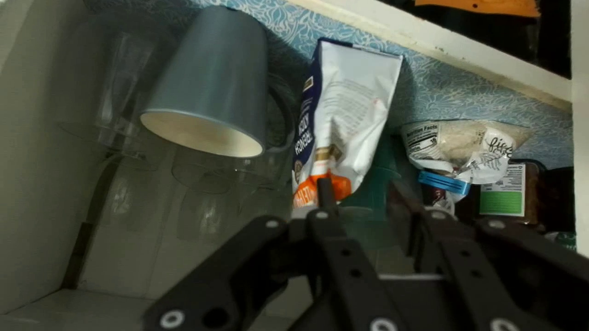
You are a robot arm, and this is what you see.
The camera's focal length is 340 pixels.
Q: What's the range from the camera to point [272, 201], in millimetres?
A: The depth is 471 mm.
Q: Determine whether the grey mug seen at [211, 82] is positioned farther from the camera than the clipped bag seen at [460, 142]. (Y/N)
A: N
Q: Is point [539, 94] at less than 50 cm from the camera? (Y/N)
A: Y
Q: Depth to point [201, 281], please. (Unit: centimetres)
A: Close to 9.1 cm.
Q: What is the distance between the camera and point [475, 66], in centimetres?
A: Roughly 27.6 cm.
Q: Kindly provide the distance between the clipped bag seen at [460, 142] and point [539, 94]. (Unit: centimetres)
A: About 8.3 cm.
